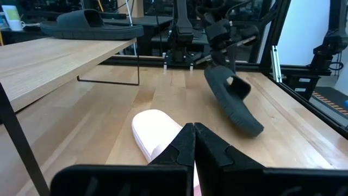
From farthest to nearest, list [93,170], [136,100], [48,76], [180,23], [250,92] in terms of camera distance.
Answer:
[180,23] > [250,92] > [136,100] > [48,76] > [93,170]

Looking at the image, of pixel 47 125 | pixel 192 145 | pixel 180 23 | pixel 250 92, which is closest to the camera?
pixel 192 145

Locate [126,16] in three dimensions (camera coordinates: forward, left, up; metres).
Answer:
(1.091, 0.303, 0.521)

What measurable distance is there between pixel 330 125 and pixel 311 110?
7.3 cm

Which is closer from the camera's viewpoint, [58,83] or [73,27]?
[58,83]

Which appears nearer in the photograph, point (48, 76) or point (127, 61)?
point (48, 76)

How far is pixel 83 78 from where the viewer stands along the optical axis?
0.594 metres

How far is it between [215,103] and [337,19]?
25.00 inches

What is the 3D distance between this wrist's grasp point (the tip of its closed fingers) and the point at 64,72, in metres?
0.198

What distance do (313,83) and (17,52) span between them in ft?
3.212

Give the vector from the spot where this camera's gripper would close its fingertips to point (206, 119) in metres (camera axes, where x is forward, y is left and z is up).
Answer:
(0.297, -0.059, -0.025)

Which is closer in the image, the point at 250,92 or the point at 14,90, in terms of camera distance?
the point at 14,90

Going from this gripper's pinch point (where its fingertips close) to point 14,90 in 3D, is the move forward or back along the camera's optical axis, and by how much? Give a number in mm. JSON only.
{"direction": "forward", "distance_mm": 62}

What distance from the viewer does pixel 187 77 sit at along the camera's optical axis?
64.3 centimetres

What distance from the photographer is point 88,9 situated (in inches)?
16.53

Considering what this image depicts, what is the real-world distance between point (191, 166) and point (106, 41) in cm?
42.7

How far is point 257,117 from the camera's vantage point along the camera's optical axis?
42.6cm

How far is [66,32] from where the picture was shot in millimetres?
405

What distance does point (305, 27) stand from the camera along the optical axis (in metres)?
0.773

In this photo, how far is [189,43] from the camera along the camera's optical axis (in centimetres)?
69.6

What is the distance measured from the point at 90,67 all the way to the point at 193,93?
316 mm

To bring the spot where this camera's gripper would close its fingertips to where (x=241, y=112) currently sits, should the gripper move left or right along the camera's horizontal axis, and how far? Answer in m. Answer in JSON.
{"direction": "right", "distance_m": 0.122}

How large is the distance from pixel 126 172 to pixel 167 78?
60.1 centimetres

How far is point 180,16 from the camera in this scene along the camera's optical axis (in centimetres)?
66.7

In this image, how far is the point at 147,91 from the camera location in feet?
1.721

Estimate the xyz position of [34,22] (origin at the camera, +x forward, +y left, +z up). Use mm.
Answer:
(1941, 1573, 865)

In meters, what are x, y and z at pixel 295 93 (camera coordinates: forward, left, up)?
(0.569, -0.393, 0.019)
